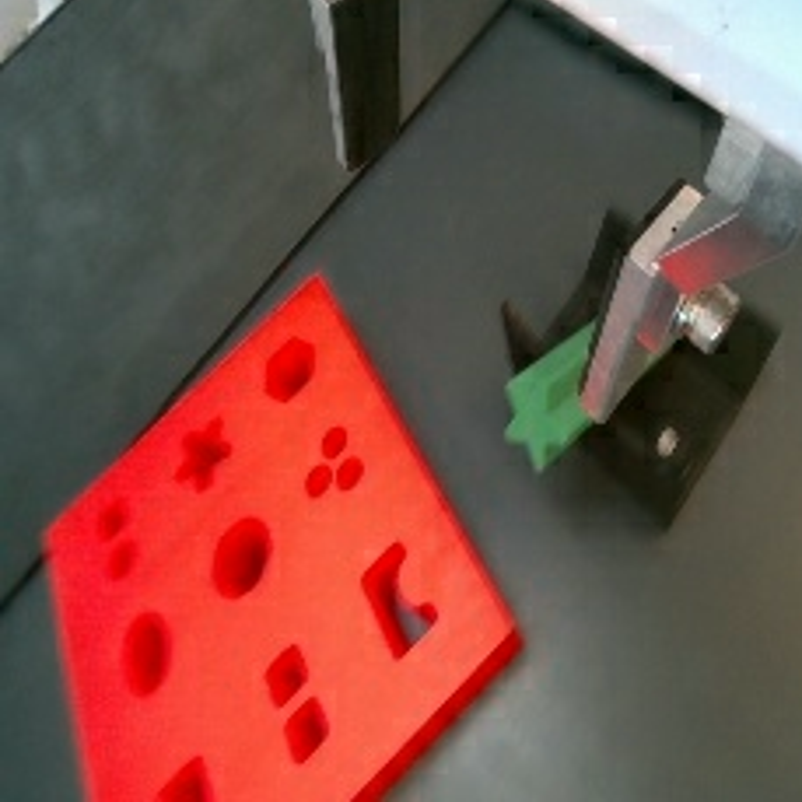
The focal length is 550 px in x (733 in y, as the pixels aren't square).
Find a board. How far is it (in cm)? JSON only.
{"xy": [260, 590], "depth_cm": 31.8}
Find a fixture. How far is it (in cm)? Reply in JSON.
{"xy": [691, 439], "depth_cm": 33.2}
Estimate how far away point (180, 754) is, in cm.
29.5
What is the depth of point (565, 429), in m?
0.247
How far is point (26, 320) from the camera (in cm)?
40.5
